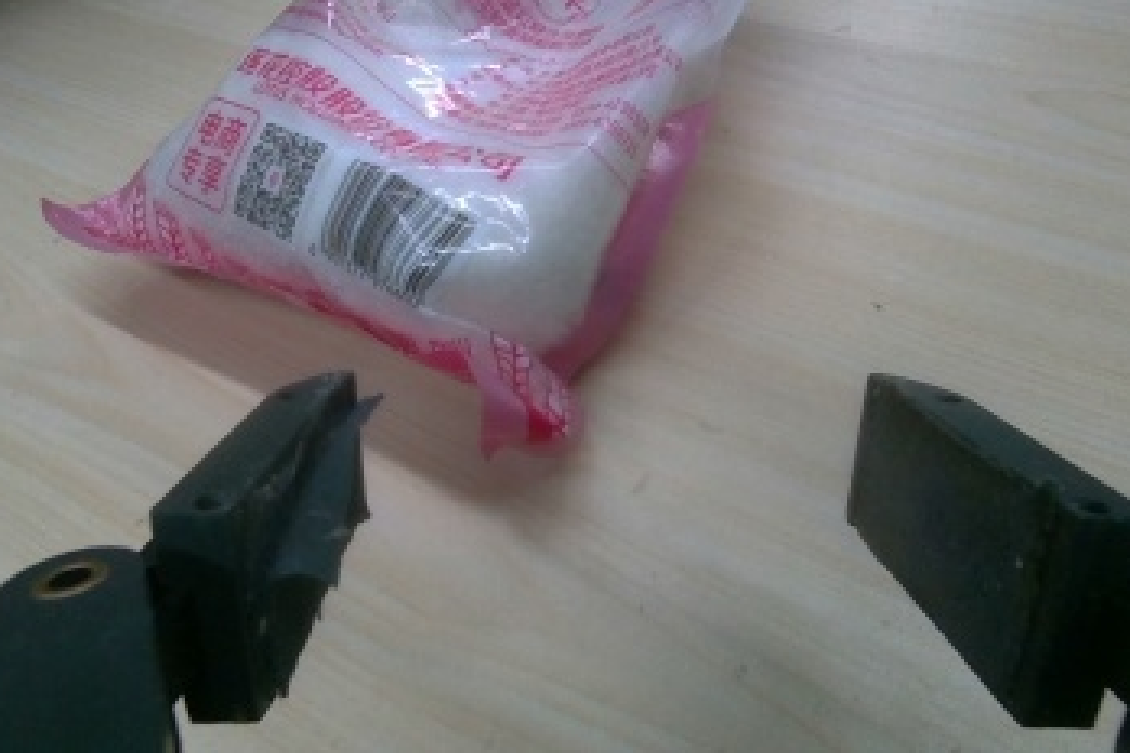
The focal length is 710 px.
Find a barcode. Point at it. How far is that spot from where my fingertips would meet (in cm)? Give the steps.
Where the fingertips would meet: pixel (596, 404), depth ≈ 11.2 cm
Barcode: pixel (397, 232), depth ≈ 13.6 cm
Forward = object depth - fingertip depth = 13.6 - 11.2 = 2.4 cm
Right of the fingertips ≈ -3.6 cm
Down from the fingertips ≈ -3.2 cm
Distance = sqrt(forward^2 + right^2 + down^2) = sqrt(2.4^2 + (-3.6)^2 + (-3.2)^2) = 5.4 cm
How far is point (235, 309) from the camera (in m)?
0.189
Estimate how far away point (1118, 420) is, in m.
0.144
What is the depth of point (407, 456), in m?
0.158
